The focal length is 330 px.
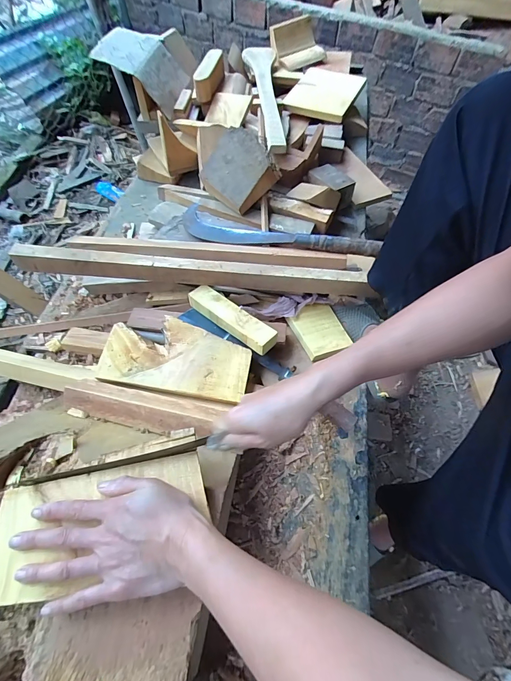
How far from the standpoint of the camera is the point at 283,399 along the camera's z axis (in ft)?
1.082

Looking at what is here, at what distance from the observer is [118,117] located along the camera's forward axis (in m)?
1.983

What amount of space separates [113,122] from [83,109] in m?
0.187

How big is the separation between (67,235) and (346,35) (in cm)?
163.0

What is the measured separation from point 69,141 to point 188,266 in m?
1.797

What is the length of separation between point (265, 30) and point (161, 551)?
7.348ft

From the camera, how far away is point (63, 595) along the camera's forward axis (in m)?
0.299

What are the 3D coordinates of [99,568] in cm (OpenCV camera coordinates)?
(-14.2, 20.7, 29.7)

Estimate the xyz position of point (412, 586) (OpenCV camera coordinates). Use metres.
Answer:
(0.463, 0.724, 0.963)

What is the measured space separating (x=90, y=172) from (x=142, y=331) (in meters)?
1.579

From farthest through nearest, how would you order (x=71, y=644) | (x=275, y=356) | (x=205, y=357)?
(x=275, y=356) → (x=205, y=357) → (x=71, y=644)

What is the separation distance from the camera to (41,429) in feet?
1.471

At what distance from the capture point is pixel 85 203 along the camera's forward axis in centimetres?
165.0

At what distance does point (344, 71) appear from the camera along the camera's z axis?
3.924 ft

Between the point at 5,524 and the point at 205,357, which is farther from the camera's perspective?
the point at 205,357

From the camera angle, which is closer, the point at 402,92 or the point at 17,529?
the point at 17,529

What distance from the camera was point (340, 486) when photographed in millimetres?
523

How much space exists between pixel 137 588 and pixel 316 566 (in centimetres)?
28.2

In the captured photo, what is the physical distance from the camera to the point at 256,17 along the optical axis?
162.1 centimetres

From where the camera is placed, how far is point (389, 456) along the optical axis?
1.151 meters

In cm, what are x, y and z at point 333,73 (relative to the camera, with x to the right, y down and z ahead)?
(27.4, -93.6, 114.6)

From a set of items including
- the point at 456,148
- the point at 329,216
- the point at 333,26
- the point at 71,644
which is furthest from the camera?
the point at 333,26

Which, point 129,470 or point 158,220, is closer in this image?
point 129,470
